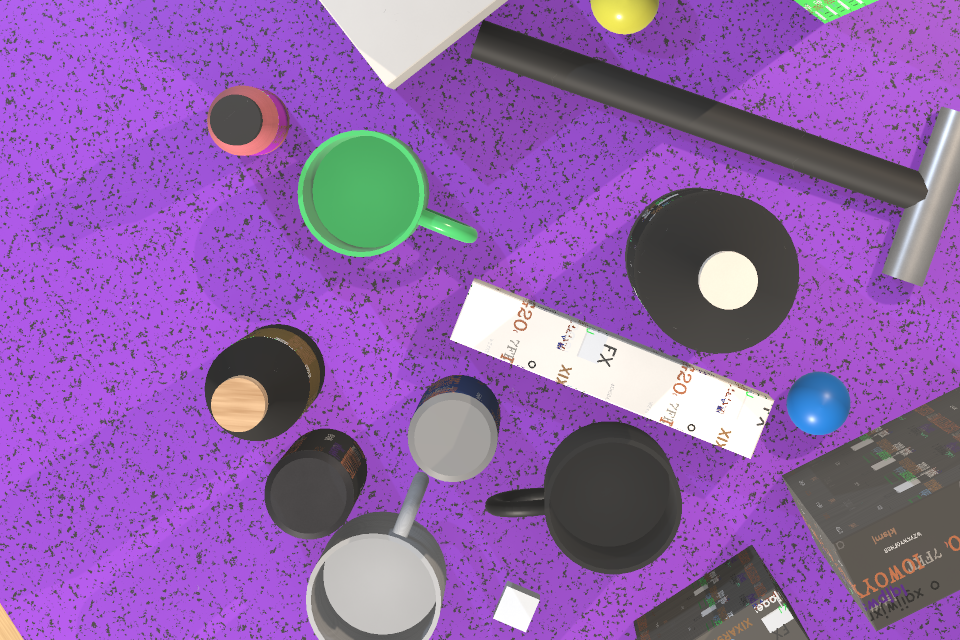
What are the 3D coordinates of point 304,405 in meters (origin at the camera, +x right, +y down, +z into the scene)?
(-0.103, 0.050, 1.594)

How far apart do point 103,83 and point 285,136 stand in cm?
12.1

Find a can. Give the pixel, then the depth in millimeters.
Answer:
(316, 484), 1599 millimeters

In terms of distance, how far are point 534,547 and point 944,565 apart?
0.37 metres

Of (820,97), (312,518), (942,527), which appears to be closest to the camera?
(942,527)

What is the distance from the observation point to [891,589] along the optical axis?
1431mm

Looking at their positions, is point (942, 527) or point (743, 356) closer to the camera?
point (942, 527)

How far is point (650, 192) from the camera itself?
1.72m

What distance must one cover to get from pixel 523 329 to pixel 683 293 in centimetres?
24.5

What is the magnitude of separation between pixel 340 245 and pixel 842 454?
337 mm

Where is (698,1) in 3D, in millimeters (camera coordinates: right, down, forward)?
(137, -200, 1710)

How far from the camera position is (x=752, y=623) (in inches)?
61.55

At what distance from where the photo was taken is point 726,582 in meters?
1.66

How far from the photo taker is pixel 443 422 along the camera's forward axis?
1595 millimetres

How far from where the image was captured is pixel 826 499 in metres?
1.56

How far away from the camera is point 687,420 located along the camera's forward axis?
168.2cm

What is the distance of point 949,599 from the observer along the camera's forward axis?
5.677 ft

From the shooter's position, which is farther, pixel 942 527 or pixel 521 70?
pixel 521 70
